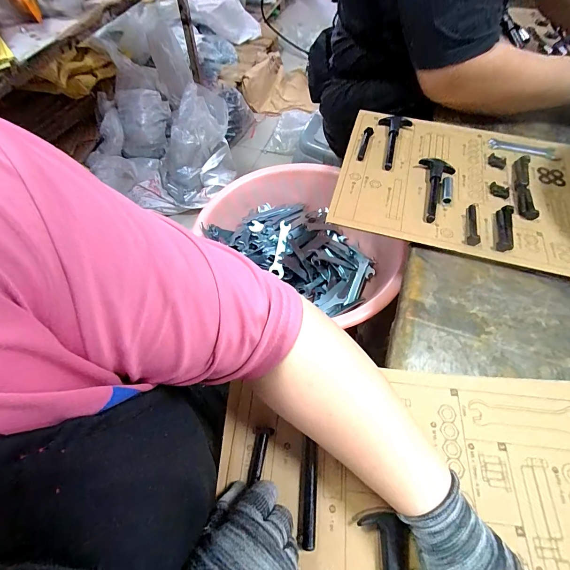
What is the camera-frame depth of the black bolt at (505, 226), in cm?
44.6
